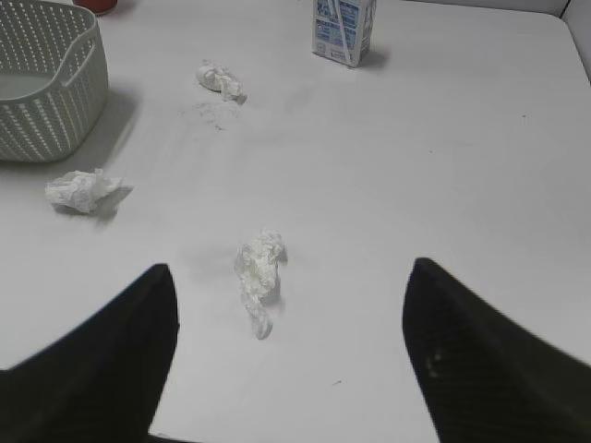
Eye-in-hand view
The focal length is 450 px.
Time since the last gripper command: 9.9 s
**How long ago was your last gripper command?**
9.9 s ago

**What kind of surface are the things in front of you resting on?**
They are resting on a plain, white tabletop.

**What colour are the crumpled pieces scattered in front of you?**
White

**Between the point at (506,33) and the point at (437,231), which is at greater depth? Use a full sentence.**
Of the point at (506,33) and the point at (437,231), the one sitting further away is the point at (506,33).

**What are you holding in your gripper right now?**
I'm not holding anything; my gripper is open and empty.

